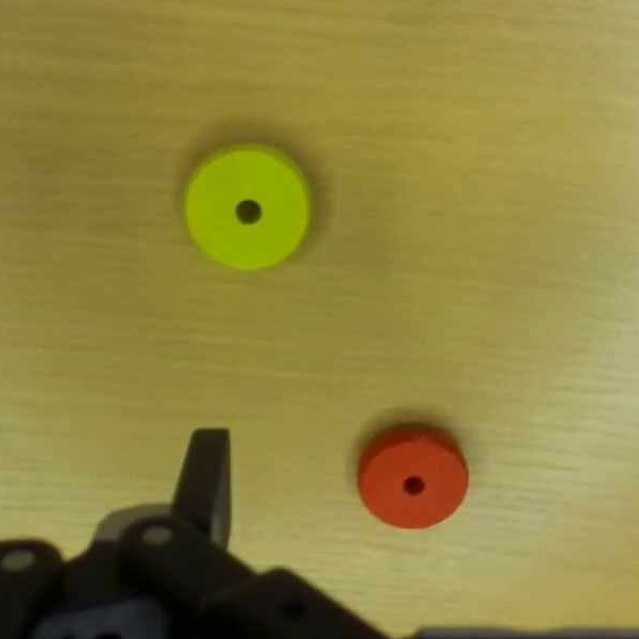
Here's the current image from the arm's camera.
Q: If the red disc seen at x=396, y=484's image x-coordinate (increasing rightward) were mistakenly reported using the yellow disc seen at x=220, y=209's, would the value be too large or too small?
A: Too small.
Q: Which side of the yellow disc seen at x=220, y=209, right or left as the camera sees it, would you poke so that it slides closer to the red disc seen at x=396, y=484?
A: Left.
